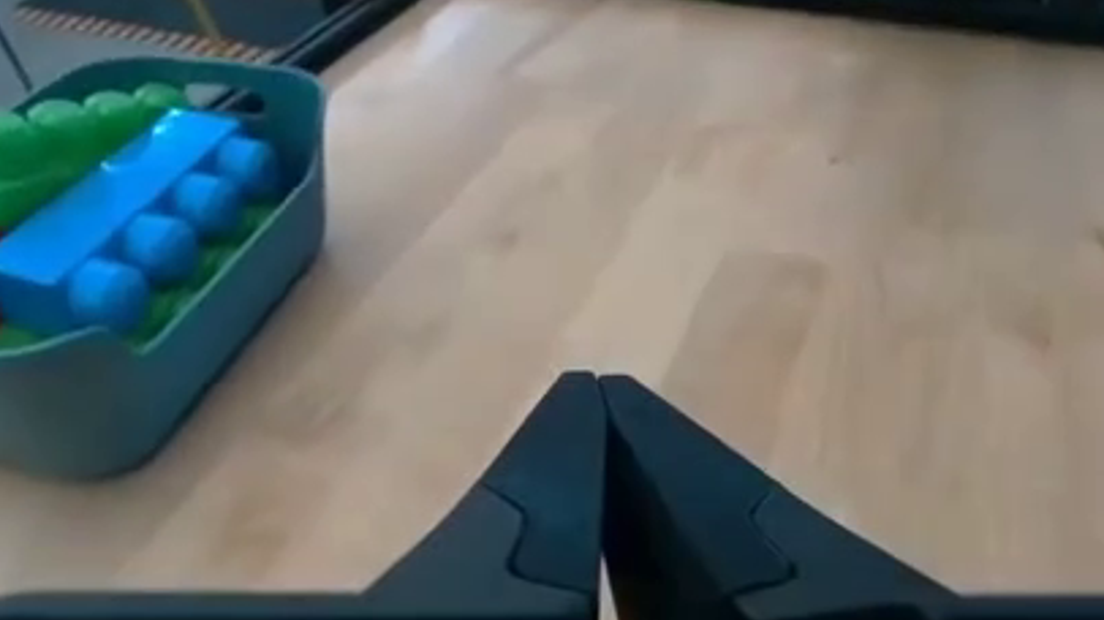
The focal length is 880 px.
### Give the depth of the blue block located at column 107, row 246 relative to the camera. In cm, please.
34.4

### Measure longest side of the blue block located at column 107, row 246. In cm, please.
12.6

